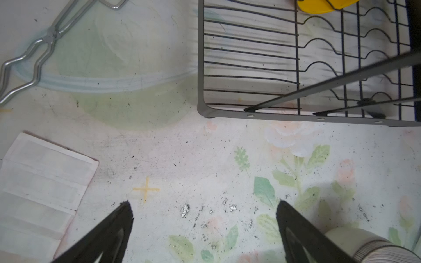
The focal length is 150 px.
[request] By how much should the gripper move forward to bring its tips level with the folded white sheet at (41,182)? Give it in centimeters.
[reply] 6.7 cm from the fingertips.
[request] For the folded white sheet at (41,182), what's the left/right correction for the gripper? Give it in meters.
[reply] From here, 0.188 m to the left.
